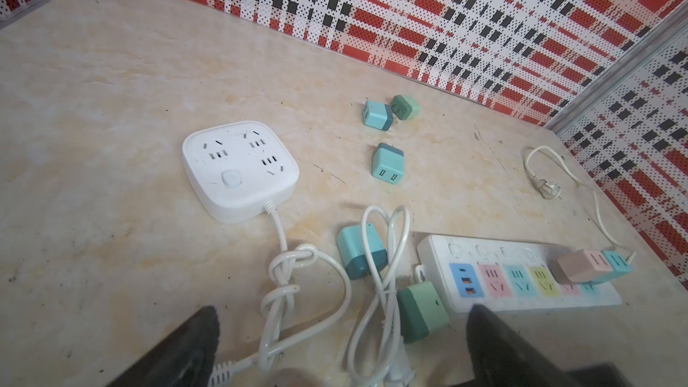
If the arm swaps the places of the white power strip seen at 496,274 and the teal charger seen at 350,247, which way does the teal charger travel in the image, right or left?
right
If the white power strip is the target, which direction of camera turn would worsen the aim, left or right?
left
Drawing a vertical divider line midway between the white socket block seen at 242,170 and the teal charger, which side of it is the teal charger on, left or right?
right
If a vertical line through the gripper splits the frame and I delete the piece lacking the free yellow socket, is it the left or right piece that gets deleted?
left
